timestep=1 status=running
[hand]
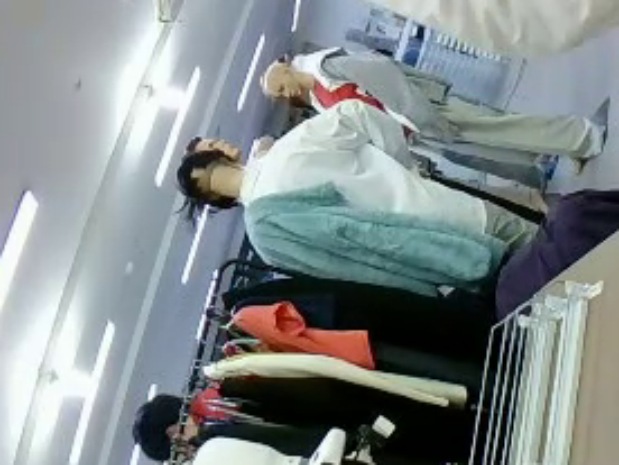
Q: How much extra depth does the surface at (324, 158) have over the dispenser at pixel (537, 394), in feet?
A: 3.9
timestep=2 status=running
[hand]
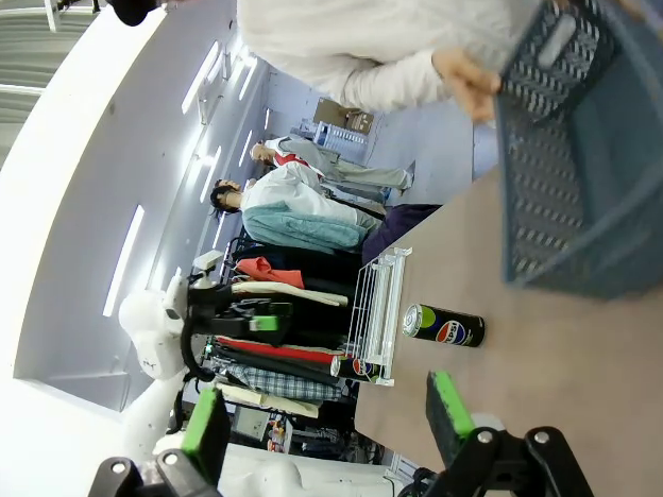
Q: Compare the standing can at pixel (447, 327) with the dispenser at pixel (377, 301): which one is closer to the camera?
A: standing can
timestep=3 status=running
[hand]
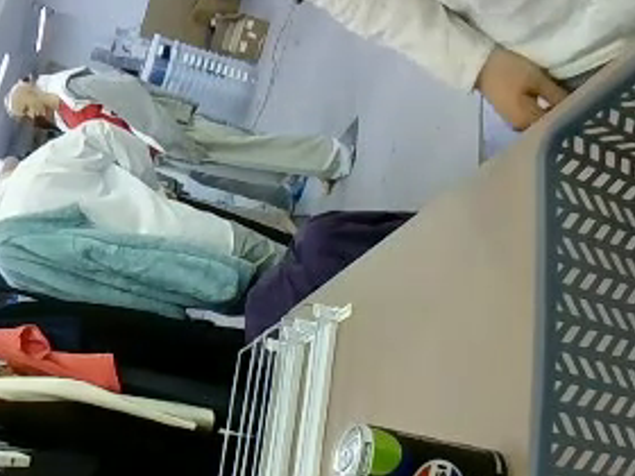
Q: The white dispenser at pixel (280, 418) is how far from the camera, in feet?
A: 3.8
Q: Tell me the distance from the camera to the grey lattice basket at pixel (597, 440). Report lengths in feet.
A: 1.4
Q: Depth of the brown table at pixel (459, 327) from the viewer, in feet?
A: 2.6
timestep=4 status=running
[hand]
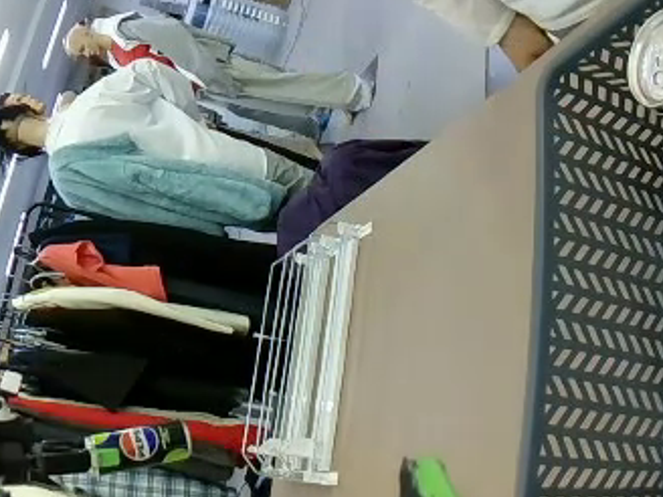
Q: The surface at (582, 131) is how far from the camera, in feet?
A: 1.6
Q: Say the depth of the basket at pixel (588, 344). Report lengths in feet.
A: 1.5
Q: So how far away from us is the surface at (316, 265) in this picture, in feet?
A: 3.9
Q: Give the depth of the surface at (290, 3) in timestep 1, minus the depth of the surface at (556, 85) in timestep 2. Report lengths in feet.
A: 18.9
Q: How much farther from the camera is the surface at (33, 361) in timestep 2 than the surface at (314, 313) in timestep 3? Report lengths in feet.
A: 3.1
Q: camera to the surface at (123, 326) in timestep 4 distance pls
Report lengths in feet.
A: 6.1
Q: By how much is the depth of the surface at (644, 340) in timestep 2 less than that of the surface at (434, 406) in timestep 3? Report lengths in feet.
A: 1.6
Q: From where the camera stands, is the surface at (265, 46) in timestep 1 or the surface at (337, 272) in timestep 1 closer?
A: surface at (337, 272) in timestep 1
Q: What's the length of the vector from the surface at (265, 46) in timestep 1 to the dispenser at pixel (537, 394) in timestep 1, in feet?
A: 17.8
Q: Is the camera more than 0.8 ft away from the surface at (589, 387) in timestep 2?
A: yes
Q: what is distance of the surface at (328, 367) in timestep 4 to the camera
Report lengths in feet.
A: 3.4
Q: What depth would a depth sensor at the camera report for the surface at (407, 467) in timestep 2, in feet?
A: 3.3
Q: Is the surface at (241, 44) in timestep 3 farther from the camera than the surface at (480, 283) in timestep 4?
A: yes
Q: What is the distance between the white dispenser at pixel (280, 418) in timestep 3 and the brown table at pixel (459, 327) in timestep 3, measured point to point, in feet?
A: 1.5
